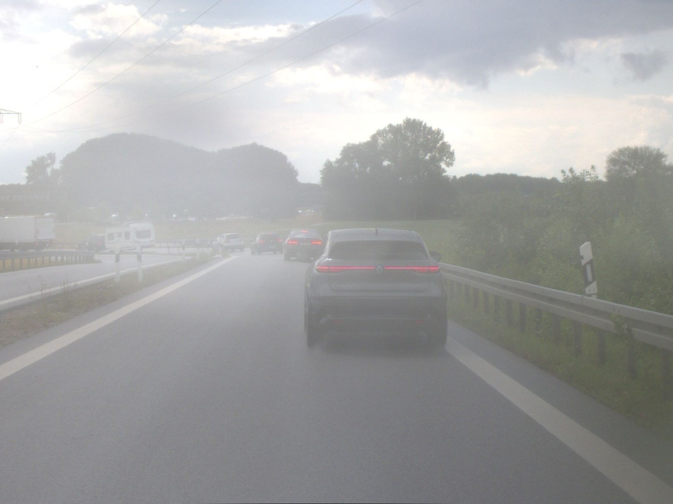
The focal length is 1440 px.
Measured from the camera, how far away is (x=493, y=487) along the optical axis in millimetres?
8487

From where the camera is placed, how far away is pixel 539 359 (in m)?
16.8

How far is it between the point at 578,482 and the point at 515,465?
0.77 m

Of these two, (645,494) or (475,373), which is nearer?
(645,494)

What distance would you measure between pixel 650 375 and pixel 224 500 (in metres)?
7.02

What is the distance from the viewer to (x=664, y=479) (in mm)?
8900

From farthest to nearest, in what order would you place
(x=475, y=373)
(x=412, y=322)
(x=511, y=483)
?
(x=412, y=322), (x=475, y=373), (x=511, y=483)

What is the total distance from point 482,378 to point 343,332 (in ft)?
5.59

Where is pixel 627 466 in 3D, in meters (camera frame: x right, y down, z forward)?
(1.87, 1.37, 9.28)

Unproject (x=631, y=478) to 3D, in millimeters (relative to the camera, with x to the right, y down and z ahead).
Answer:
(1811, 1380, 8871)

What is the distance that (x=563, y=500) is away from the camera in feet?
26.6

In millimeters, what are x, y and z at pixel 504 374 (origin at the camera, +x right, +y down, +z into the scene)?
(1766, 1279, 15229)

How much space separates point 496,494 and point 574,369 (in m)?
7.21

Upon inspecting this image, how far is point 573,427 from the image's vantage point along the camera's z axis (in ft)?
36.9

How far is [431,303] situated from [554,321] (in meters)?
3.12

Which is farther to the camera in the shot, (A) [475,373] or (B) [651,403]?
(A) [475,373]

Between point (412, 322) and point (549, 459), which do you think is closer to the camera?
point (549, 459)

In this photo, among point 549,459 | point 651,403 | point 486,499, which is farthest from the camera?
point 651,403

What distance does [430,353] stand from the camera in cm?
1683

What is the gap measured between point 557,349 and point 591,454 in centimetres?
817

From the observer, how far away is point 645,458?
9499mm

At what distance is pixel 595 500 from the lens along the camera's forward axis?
26.8 feet

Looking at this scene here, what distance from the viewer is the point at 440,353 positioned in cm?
1682
